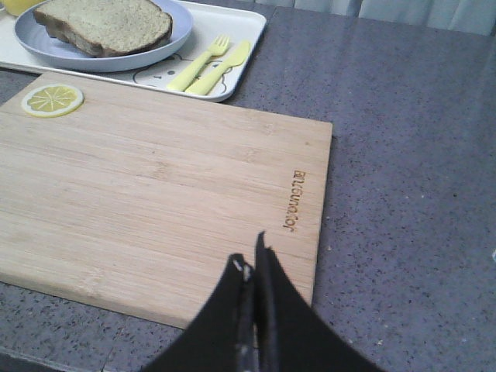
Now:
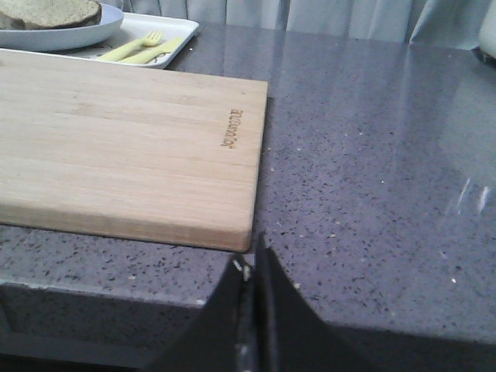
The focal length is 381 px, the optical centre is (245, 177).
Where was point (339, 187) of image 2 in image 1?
[392, 275]
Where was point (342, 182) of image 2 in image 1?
[395, 269]
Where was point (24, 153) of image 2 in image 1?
[116, 233]
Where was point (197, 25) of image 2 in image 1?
[264, 19]
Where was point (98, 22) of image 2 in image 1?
[168, 39]
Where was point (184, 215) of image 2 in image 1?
hidden
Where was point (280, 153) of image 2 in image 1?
[338, 223]
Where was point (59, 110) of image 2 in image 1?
[141, 172]
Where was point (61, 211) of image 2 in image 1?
[150, 310]
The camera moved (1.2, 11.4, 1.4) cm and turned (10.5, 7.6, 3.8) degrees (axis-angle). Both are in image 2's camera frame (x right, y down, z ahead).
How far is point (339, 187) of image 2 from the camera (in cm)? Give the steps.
Match in image 1: (392, 275)
Lens distortion: small
Without the rotation = (392, 275) rotated by (-10.5, -7.6, -3.8) degrees = (352, 339)
Shift in y = 339 - 187 = 152 px
Pixels from centre = 339 - 177 = 162 px
Depth = (focal length * move down - pixels from centre * move ahead) / shift = (381 * 11.4 - 162 * 1.4) / 152 = (4343.4 - 226.8) / 152 = 4116.6 / 152 = 27.1 cm
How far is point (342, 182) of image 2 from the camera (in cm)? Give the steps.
Match in image 1: (395, 269)
Lens distortion: small
Without the rotation = (395, 269) rotated by (-10.5, -7.6, -3.8) degrees = (354, 332)
Shift in y = 332 - 182 = 150 px
Pixels from centre = 332 - 177 = 155 px
Depth = (focal length * move down - pixels from centre * move ahead) / shift = (381 * 11.4 - 155 * 1.4) / 150 = (4343.4 - 217) / 150 = 4126.4 / 150 = 27.5 cm
